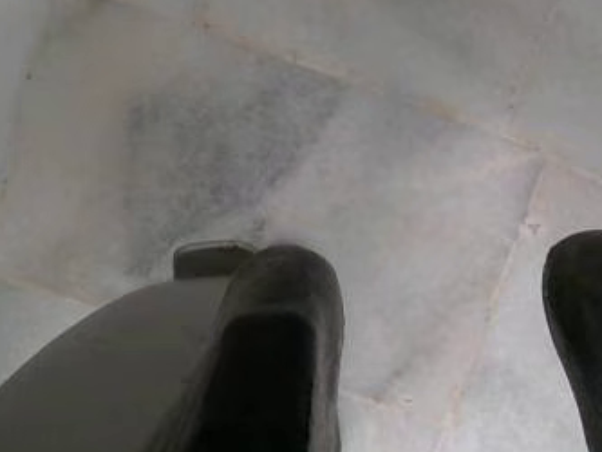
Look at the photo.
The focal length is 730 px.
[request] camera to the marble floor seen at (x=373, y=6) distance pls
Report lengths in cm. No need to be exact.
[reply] I'd say 62cm.
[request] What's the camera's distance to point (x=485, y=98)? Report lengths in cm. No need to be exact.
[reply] Around 62cm.
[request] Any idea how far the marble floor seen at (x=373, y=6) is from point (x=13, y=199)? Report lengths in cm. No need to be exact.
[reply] They're about 35cm apart.
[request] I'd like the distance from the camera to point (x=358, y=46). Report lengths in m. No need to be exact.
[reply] Somewhere near 0.62m.
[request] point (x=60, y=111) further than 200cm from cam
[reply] no
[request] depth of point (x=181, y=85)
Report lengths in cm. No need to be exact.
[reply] Maybe 63cm.
